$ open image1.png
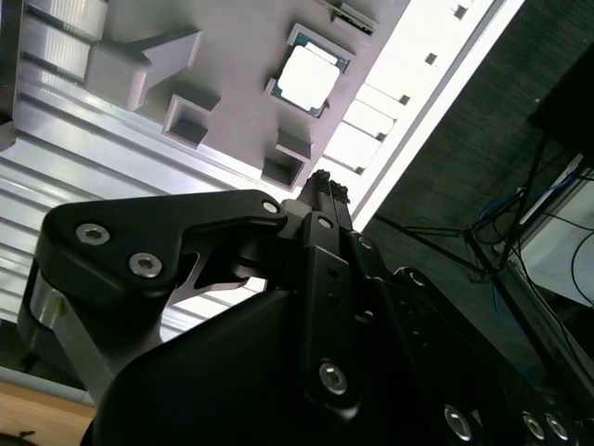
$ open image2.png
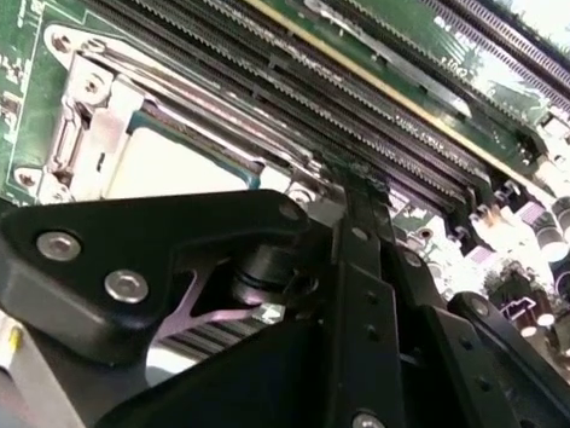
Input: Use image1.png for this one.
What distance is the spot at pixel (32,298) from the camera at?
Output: That's 8.0 cm.
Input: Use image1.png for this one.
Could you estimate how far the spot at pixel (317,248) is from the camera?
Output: Approximately 9.9 cm.
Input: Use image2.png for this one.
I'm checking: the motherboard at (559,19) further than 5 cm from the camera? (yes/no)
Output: yes
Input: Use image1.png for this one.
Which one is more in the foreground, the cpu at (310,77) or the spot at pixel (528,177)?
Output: The cpu at (310,77) is closest.
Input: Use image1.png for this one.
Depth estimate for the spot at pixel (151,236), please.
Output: Roughly 8.1 cm.
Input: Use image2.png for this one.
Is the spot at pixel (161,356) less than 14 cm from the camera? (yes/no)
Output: no
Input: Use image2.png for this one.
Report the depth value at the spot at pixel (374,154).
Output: Around 14.4 cm.
